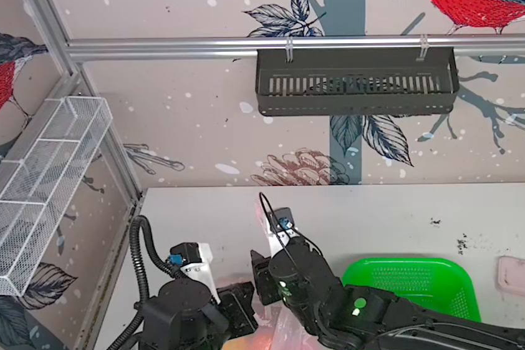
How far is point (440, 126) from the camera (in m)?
1.16
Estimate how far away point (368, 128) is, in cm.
117.2
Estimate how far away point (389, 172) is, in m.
1.26
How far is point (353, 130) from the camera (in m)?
1.17
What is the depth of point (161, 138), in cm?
117.4
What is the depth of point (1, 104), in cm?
81.0
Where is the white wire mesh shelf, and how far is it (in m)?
(57, 153), 0.889 m
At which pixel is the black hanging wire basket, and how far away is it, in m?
(282, 89), 0.963 m
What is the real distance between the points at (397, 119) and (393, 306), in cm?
70.4
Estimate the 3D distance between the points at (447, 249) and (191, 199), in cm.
69.8
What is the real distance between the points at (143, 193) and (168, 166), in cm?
11.7
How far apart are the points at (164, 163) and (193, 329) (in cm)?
84.0
